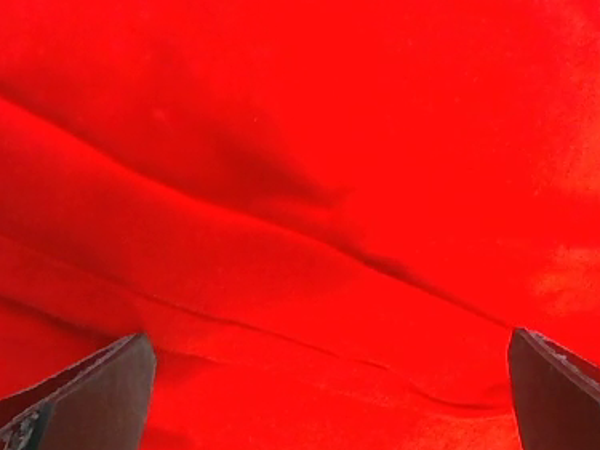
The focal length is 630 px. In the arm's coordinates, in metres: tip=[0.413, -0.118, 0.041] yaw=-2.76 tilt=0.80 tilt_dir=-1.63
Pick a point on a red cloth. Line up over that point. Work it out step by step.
Red cloth: pixel (324, 136)
Where the gripper would land: (290, 323)
Error right in the image ≈ 0.011 m
Error up in the image ≈ 0.051 m
Image right, in the arm's axes = (cos(yaw), sin(yaw)) = (cos(-2.76), sin(-2.76)) = (-0.928, -0.372)
Image up, in the arm's axes = (-sin(yaw), cos(yaw)) = (0.372, -0.928)
Move = error right × image right + error up × image up = 0.011 × (-0.928, -0.372) + 0.051 × (0.372, -0.928) = (0.009, -0.051) m
New position = tip + move = (0.413, -0.118) + (0.009, -0.051) = (0.422, -0.169) m
Distance to move = √(0.009² + (-0.051)²) = 0.052 m
Lined up already (within 0.02 m)? 0.052 ≥ 0.02, so no
